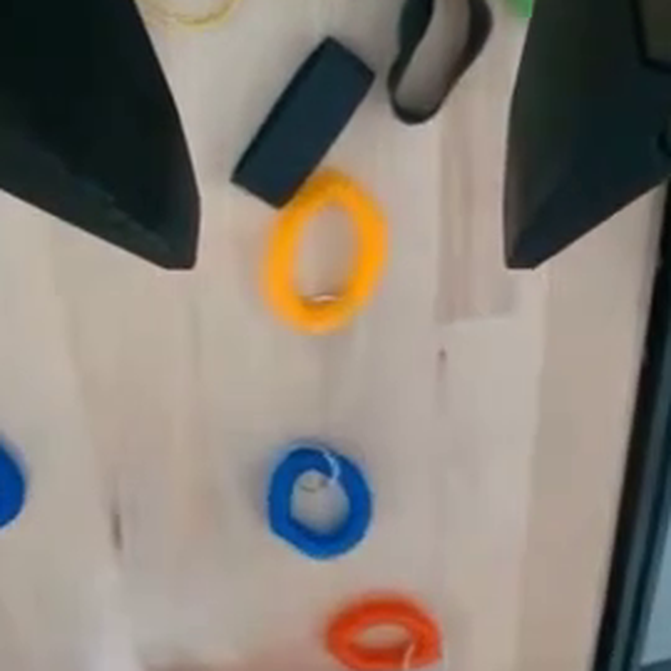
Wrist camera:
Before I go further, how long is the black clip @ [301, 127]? I'd say 2.2 in.
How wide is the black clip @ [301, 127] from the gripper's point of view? Somewhere near 0.9 in.
